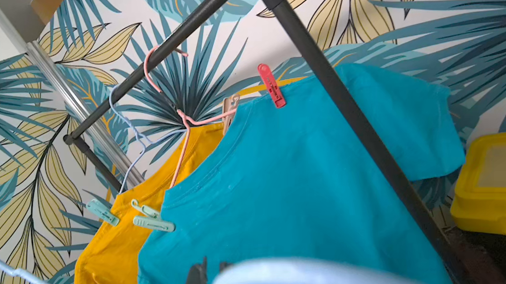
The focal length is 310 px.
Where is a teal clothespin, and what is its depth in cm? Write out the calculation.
Location: (96, 207)
Endpoints: (89, 202), (118, 222)
Span in the image = sqrt((118 - 89)^2 + (222 - 202)^2) = 35 px
Real span ≈ 5.5 cm
Depth = focal length * real span / span in the image = 310 * 5.5 / 35 = 48.7 cm
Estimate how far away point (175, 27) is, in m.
0.763
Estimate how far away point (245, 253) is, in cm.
42.1
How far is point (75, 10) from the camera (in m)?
0.871
